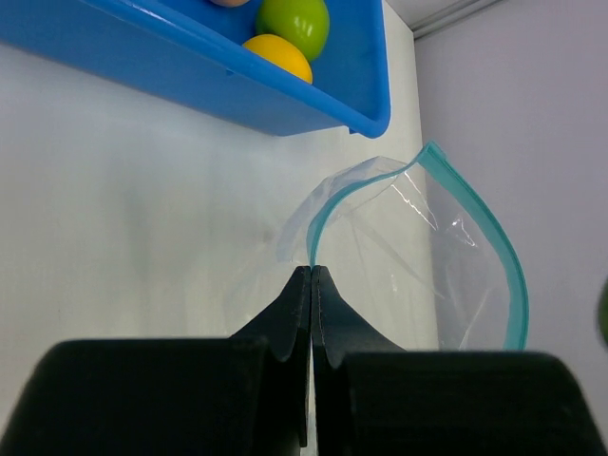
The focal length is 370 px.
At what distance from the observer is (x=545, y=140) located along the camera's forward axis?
0.668m

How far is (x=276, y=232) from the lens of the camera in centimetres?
41.2

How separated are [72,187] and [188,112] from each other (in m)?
0.127

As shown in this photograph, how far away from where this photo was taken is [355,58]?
39.8 centimetres

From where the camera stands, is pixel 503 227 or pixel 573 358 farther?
pixel 503 227

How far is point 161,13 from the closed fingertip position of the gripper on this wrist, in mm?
158

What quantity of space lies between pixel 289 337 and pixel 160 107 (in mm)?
300

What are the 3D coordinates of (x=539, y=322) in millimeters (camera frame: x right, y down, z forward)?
(405, 165, 645)

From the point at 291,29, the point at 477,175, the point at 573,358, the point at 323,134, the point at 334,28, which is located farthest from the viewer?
the point at 477,175

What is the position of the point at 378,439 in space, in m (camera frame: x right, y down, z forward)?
(0.006, 0.017, 0.029)

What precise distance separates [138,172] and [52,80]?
0.274 feet

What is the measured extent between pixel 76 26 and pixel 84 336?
0.649 feet

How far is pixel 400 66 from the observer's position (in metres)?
0.741

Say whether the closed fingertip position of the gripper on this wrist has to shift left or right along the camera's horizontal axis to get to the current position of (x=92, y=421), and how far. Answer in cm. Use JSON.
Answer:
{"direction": "left", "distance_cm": 1.9}

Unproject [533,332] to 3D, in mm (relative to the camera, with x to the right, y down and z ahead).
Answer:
(397, 183, 650)

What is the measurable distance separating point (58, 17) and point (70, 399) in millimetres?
248

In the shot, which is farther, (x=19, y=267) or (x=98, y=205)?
(x=98, y=205)

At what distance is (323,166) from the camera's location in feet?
1.626

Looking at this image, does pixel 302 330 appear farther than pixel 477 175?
No

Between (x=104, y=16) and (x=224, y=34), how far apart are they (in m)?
0.206

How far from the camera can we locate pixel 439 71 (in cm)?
81.3

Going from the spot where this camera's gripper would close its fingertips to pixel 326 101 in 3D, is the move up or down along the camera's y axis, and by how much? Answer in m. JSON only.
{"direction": "up", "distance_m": 0.121}

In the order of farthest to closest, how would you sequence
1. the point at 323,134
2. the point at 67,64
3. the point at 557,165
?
the point at 557,165
the point at 323,134
the point at 67,64

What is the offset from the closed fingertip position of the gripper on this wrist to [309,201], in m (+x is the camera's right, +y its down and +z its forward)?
(-0.001, -0.051, 0.299)

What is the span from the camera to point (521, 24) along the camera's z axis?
2.348 feet

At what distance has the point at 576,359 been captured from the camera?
60.6 cm

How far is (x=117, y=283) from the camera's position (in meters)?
0.276
